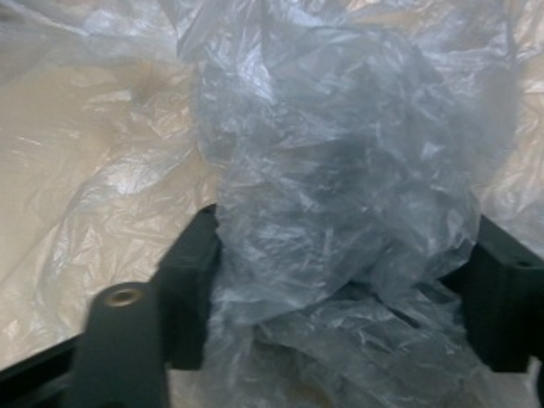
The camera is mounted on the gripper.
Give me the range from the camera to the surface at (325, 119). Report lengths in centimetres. 7.7 centimetres.
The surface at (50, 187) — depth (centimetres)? 13.2 centimetres.
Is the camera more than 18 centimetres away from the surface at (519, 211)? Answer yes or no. No.
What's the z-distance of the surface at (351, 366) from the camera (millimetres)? 76 millimetres.
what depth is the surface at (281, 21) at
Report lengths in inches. 3.5 inches.
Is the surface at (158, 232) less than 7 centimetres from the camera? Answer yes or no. No.
